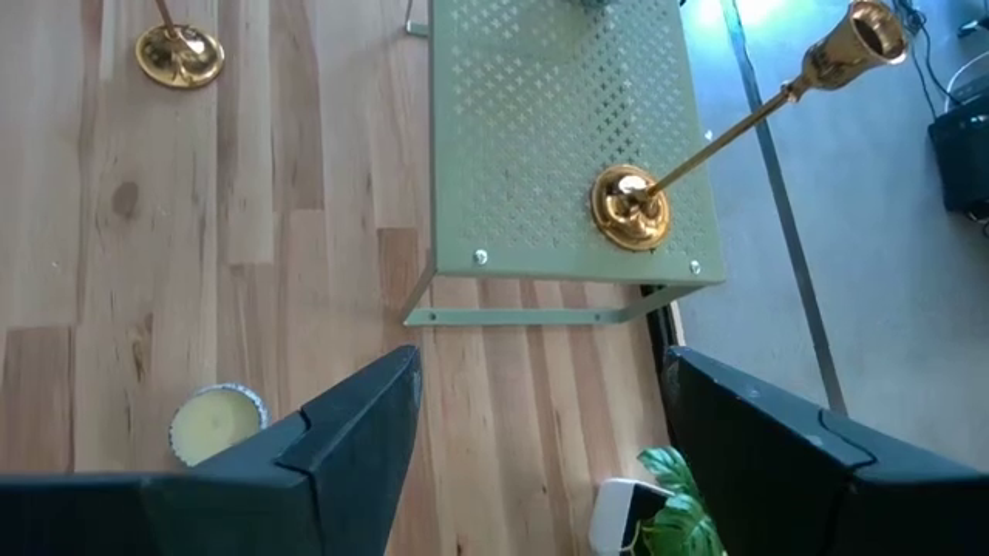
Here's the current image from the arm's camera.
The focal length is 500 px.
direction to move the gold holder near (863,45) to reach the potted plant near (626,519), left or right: left
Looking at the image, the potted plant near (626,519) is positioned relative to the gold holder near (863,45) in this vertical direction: down.
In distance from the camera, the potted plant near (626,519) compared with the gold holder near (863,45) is farther.
